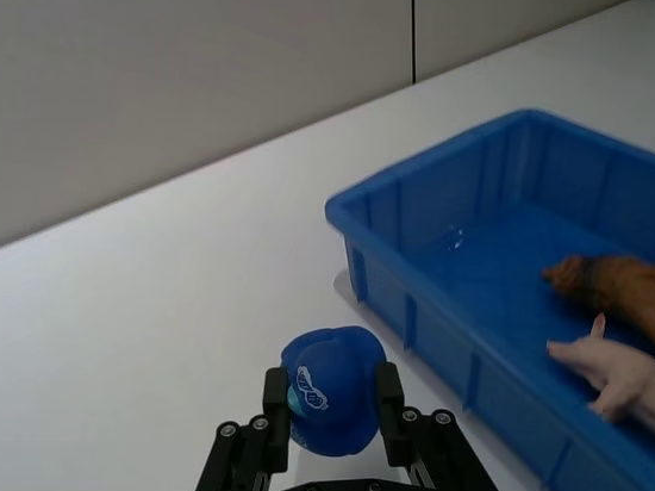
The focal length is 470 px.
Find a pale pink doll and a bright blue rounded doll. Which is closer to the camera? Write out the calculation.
Pale pink doll: at (630, 375), depth ~ 20.4 cm
Bright blue rounded doll: at (330, 390), depth ~ 16.2 cm
Depths: 16.2 < 20.4
Closer: bright blue rounded doll
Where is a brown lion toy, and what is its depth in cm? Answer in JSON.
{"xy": [630, 291], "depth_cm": 23.5}
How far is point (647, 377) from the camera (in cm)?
20.2
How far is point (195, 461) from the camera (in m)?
0.231
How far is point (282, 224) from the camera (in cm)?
36.9
